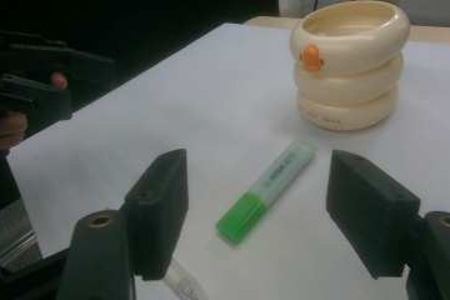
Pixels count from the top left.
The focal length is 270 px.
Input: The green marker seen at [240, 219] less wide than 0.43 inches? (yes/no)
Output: No.
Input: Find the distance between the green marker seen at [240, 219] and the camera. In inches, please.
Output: 8.6 inches.
